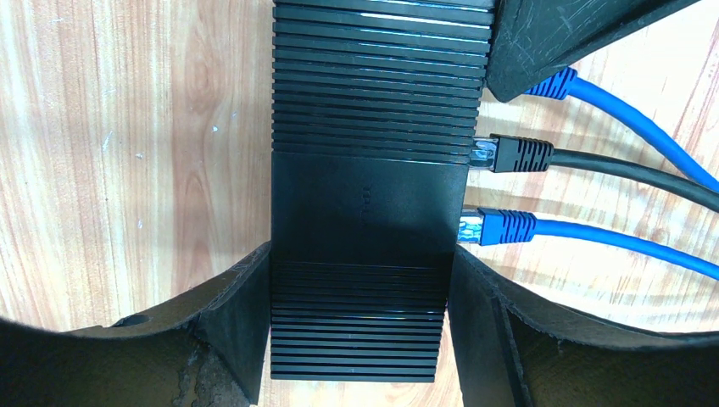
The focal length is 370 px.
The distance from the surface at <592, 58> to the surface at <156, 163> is 174 mm.
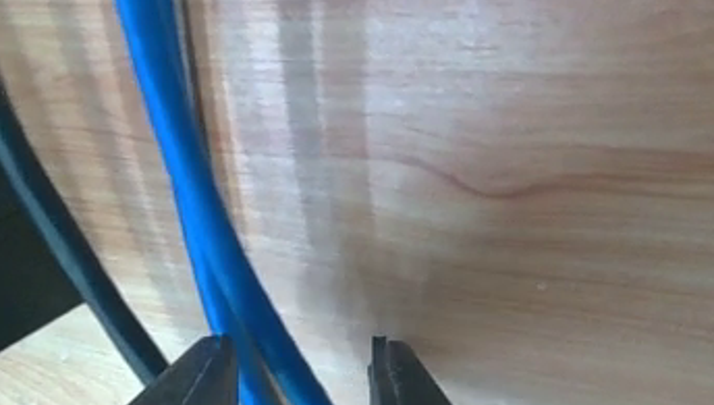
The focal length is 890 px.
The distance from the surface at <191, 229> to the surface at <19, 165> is 30 mm.
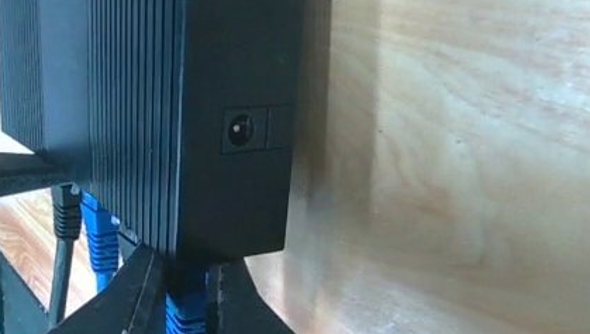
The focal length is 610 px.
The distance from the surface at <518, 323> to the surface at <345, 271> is 42 mm.
